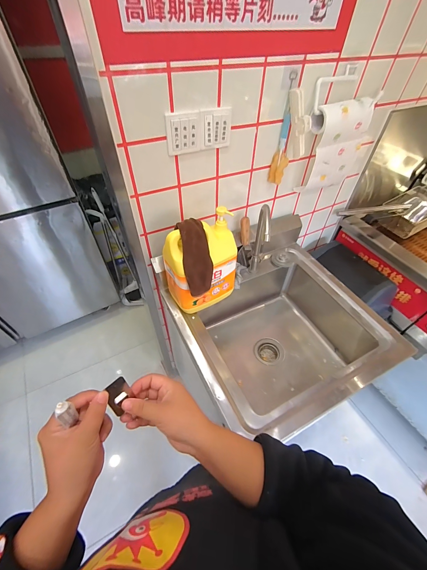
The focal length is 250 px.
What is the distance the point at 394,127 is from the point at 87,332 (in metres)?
2.137

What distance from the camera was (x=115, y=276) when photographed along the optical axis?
5.357 ft

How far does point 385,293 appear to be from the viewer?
995 millimetres

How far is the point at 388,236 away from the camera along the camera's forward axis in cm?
121.3

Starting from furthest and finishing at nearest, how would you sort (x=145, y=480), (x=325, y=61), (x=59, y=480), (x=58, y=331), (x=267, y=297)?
(x=58, y=331) → (x=145, y=480) → (x=267, y=297) → (x=325, y=61) → (x=59, y=480)

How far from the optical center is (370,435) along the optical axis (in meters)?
1.223

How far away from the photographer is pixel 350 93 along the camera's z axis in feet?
2.476

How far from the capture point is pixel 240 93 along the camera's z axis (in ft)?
2.021

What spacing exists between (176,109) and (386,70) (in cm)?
67.4

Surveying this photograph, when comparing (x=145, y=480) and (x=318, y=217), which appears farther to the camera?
(x=145, y=480)

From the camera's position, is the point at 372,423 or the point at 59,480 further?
the point at 372,423

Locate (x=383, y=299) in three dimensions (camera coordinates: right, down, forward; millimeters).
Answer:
(698, 61, 1013)

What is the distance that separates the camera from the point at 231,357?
94.7 cm

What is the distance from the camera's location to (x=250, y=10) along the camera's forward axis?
522 millimetres

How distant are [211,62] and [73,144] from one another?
4.234 feet

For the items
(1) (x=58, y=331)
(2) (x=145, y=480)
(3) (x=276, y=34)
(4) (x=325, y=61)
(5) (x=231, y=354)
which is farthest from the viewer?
(1) (x=58, y=331)

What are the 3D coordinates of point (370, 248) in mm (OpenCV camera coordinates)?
(719, -163, 1139)

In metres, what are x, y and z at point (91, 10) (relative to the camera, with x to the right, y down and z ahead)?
(-0.196, -0.439, 0.425)

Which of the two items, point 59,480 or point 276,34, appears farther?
point 276,34

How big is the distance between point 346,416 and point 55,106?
2224mm

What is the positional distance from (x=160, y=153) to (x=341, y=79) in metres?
0.545

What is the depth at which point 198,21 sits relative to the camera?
1.625ft

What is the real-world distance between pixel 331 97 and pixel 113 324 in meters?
1.592
